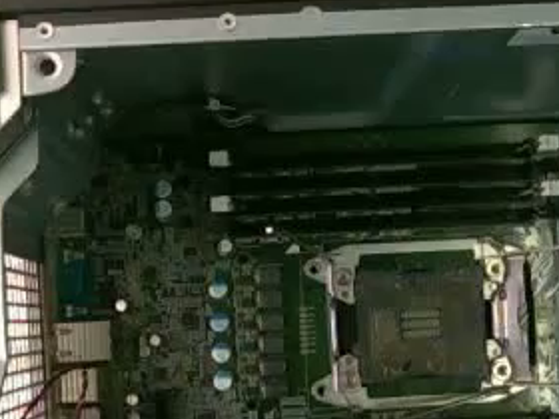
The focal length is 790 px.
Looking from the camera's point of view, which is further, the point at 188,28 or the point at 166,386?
the point at 166,386

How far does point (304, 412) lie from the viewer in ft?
1.16

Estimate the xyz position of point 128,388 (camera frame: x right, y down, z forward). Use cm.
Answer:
(-6.8, 8.1, 35.1)

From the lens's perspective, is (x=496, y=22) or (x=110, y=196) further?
(x=110, y=196)

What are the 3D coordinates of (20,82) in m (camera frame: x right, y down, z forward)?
(-0.071, -0.034, 0.221)

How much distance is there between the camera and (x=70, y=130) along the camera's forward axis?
0.27m

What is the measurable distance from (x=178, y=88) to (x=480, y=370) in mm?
185

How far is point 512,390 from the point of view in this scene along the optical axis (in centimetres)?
35.8

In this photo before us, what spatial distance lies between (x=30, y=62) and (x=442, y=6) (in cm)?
11.4

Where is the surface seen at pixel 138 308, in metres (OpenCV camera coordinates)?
(-0.064, 0.045, 0.357)

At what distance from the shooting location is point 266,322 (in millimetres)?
353

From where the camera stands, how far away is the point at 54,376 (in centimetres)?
32.1

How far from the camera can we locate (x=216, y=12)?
223mm

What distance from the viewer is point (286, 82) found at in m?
0.29

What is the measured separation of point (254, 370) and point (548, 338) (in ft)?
0.45

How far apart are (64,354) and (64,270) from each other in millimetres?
42

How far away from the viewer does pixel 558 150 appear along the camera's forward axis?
0.36 meters

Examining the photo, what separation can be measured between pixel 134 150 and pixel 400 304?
140mm

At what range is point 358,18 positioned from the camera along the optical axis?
22.4 centimetres

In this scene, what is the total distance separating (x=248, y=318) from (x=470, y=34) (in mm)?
174

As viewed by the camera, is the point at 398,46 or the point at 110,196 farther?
the point at 110,196
